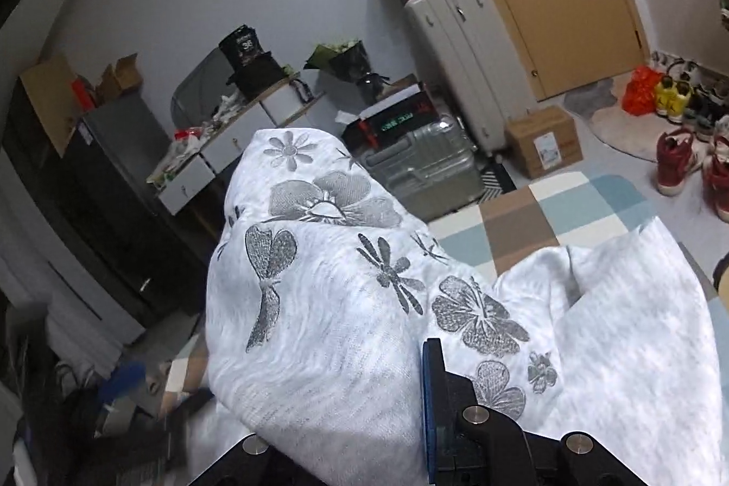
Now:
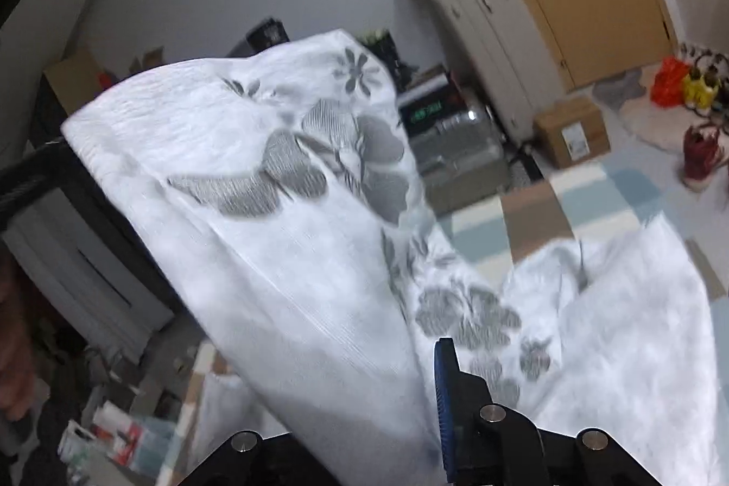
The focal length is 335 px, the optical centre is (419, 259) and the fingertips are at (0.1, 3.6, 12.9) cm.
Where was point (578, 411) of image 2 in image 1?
[579, 421]
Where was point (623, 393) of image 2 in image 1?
[626, 400]
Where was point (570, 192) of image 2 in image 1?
[552, 198]
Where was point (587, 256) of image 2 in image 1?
[577, 262]
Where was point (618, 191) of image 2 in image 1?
[601, 197]
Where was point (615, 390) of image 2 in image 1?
[618, 397]
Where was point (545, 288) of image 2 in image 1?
[535, 296]
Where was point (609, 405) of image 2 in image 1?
[612, 413]
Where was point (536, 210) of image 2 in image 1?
[517, 217]
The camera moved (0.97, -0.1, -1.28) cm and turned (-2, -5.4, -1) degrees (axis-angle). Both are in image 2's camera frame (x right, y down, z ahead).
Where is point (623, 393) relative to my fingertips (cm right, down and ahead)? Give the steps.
Same point in image 1: (626, 400)
Lens distortion: too large to triangulate
Depth ≈ 13.7 cm
Right of the camera ≈ 10.4 cm
Down from the camera ≈ 6.8 cm
Offset = (right, down, depth) − fingertips = (10.4, 6.8, 13.7) − (0.1, 3.6, 12.9) = (10.3, 3.2, 0.8) cm
Between the fingers? no
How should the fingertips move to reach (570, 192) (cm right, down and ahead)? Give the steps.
Same point in image 1: (552, 198)
Lens distortion: too large to triangulate
Depth ≈ 31.6 cm
Right of the camera ≈ 15.6 cm
Down from the camera ≈ -7.0 cm
Offset = (right, down, depth) − fingertips = (15.6, -7.0, 31.6) − (0.1, 3.6, 12.9) = (15.5, -10.6, 18.7) cm
Between the fingers? no
